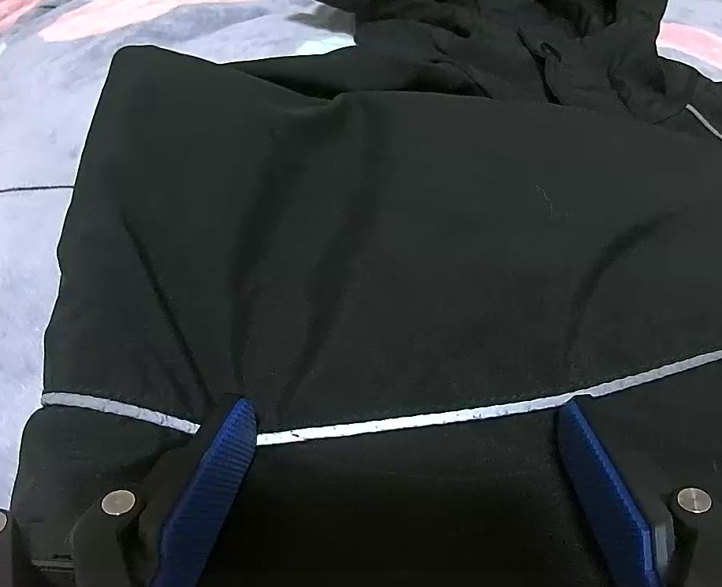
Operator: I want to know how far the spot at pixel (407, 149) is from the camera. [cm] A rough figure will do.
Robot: I'd estimate 16 cm.
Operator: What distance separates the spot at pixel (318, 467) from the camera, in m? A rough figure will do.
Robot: It's about 0.11 m away.
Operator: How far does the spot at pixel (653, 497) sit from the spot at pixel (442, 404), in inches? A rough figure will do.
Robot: It comes to 2 in.
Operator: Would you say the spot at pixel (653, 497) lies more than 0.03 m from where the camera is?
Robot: Yes.
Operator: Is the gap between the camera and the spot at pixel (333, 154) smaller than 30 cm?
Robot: Yes.
